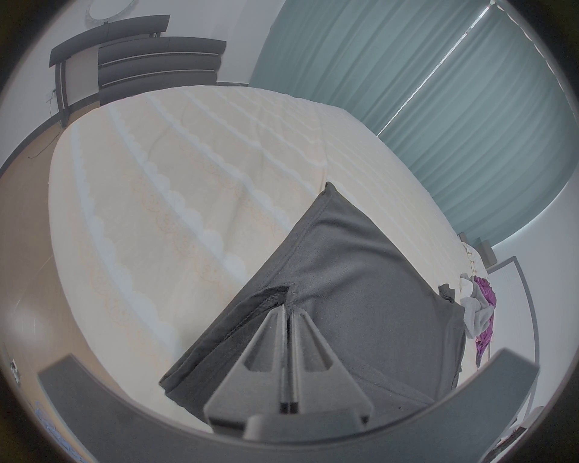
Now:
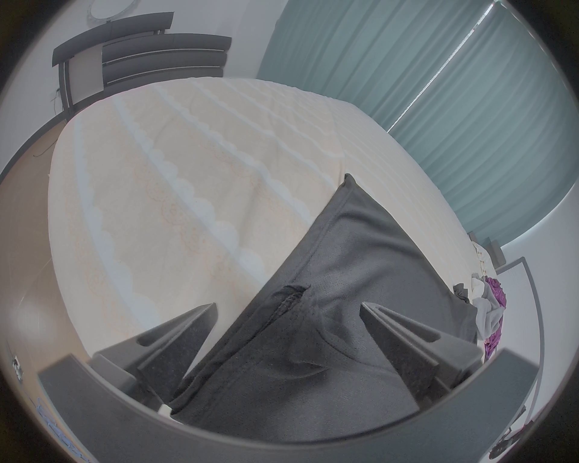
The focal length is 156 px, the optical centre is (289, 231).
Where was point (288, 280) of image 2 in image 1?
[266, 281]
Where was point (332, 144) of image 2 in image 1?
[317, 153]
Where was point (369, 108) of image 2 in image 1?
[362, 111]
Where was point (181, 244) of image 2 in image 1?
[173, 249]
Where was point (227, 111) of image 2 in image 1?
[216, 122]
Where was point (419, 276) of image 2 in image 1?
[399, 277]
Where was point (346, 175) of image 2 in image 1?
[327, 184]
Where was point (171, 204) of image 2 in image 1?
[165, 214]
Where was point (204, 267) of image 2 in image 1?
[194, 269]
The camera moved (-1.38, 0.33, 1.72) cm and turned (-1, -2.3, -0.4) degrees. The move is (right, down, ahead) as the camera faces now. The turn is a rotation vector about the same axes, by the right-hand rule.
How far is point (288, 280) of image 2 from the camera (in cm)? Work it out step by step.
Same point in image 1: (266, 281)
Lens distortion: small
Corrected for the turn = (266, 281) rotated by (1, 2.3, 0.4) degrees = (272, 278)
Disparity in x = 272 - 288 = -16 px
Pixels from centre = 272 - 289 = -17 px
Depth = (focal length * move right - pixels from centre * move ahead) / disparity = (156 * (-1.38) - (-17) * 1.72) / (-16) = (-215.28 - (-29.24)) / (-16) = -186.04 / (-16) = 11.6 cm
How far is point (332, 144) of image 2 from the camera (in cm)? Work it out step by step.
Same point in image 1: (317, 153)
Lens distortion: too large to triangulate
Depth by eye: about 27.4 cm
